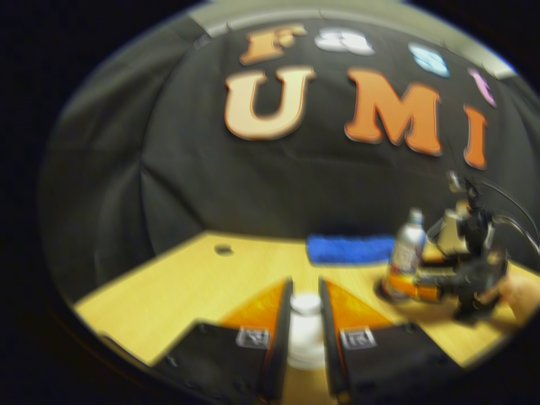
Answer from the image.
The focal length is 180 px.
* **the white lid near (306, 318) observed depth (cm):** 9.1
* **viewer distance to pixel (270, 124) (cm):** 53.0
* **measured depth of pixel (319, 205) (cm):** 56.8
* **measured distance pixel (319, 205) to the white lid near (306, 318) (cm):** 50.2
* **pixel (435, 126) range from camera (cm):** 35.6
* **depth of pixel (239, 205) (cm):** 61.3
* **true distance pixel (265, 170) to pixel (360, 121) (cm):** 35.5
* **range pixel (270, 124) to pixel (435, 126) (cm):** 56.9
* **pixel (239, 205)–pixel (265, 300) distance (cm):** 51.8
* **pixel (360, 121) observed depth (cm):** 46.2
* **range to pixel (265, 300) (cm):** 10.9
